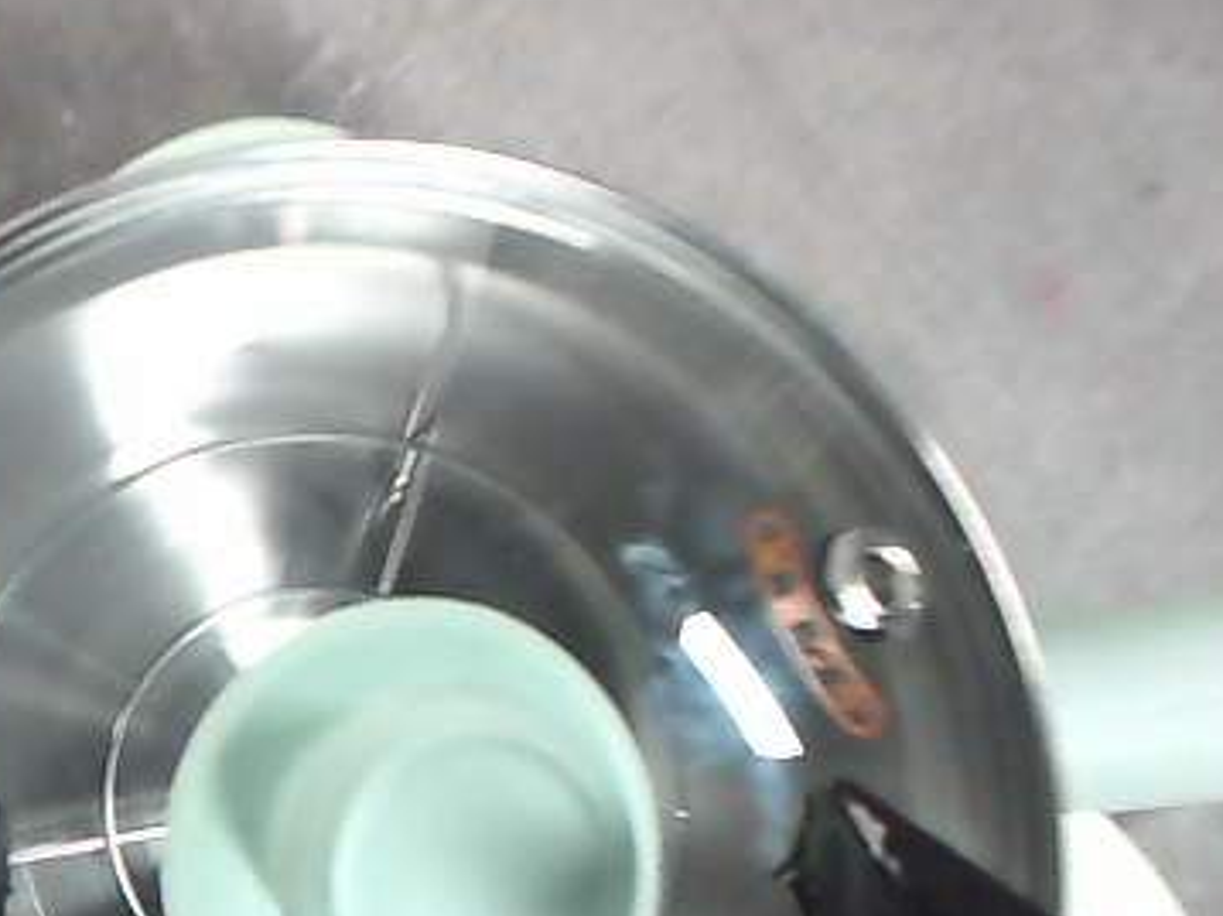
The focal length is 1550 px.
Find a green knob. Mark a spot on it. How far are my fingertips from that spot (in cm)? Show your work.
Where the fingertips would meet: at (427, 839), depth ≈ 12.3 cm
Green knob: at (425, 849), depth ≈ 12.8 cm
Ahead = object depth - fingertip depth = 12.8 - 12.3 = 0.5 cm
Right of the fingertips ≈ 0.0 cm
Down from the fingertips ≈ 0.2 cm
Distance = sqrt(ahead^2 + right^2 + down^2) = sqrt(0.5^2 + 0.0^2 + 0.2^2) = 0.5 cm
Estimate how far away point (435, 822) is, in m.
0.129
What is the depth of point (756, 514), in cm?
19.0
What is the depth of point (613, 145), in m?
0.340
